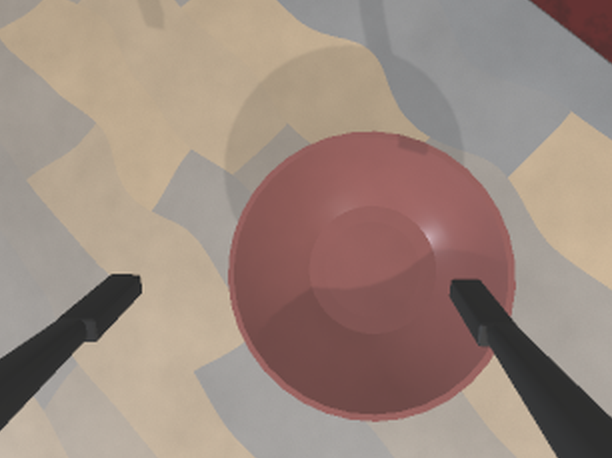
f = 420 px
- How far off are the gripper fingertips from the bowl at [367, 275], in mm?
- About 93 mm.
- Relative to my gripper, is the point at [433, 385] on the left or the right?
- Right.
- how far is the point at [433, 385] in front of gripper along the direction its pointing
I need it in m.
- About 0.029 m.
